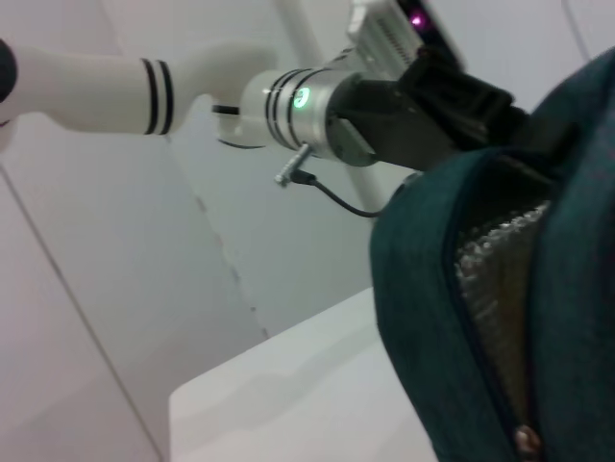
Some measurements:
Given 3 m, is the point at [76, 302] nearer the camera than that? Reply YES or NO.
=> YES.
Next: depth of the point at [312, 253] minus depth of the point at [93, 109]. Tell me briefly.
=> 1.01 m, approximately.
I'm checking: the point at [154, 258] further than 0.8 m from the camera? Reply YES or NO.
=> YES.
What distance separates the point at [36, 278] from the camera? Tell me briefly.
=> I'd say 1.39 m.
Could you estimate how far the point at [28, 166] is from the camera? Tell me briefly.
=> That's 1.39 m.
